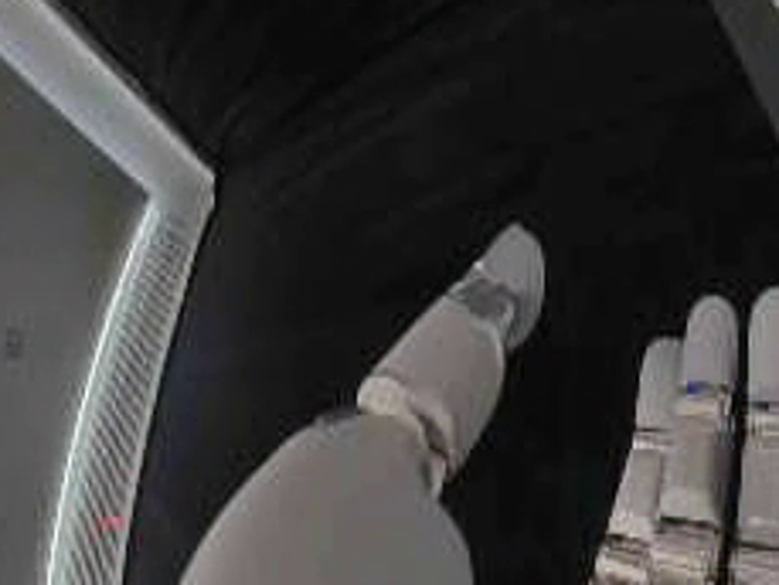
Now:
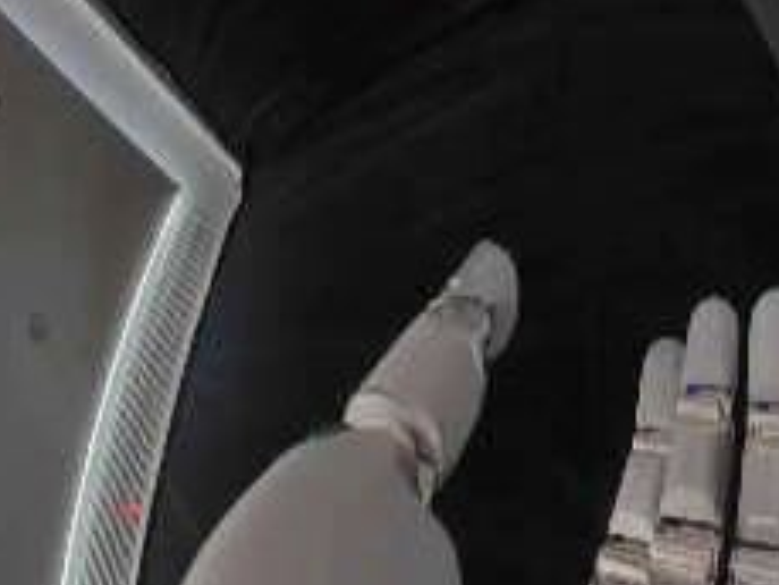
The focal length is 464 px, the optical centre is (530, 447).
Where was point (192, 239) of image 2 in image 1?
[164, 249]
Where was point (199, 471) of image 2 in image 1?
[179, 479]
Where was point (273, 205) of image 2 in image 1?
[247, 210]
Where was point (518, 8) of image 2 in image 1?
[485, 2]
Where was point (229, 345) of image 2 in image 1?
[205, 351]
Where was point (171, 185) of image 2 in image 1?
[143, 193]
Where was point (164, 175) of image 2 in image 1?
[136, 183]
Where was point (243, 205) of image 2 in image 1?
[216, 211]
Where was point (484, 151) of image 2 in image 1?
[451, 146]
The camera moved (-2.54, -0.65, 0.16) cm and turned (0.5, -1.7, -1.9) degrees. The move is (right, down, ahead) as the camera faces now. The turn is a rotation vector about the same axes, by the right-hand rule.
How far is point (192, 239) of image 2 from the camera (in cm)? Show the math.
Match in image 1: (164, 249)
Lens distortion: too large to triangulate
Depth ≈ 136.4 cm
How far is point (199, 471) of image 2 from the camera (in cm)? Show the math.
Match in image 1: (179, 479)
Lens distortion: too large to triangulate
Depth ≈ 107.9 cm
